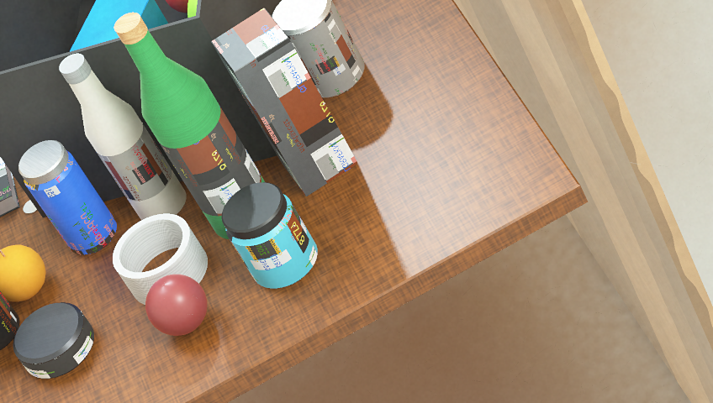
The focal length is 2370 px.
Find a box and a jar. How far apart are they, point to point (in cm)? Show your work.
Box: at (284, 101), depth ≈ 253.3 cm
Jar: at (67, 197), depth ≈ 262.4 cm
Difference in the image plane ≈ 26.4 cm
Depth difference = 262.4 − 253.3 = 9.1 cm
Distance = √(difference in the image plane² + depth difference²) = √(26.4² + 9.1²) = 27.9 cm
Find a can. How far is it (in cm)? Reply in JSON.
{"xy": [321, 44], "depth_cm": 265.7}
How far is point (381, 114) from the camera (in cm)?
266.3
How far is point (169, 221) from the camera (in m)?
2.606
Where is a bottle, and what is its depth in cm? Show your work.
Location: (124, 143)
Opposite edges: (97, 151), (141, 122)
Apparent span = √((141 − 97)² + (151 − 122)²) = 53 px
Physical span ≈ 5.8 cm
Distance from the camera = focal length × physical span ÷ apparent span = 2370 × 5.8 ÷ 53 = 259.4 cm
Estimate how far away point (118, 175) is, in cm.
263.1
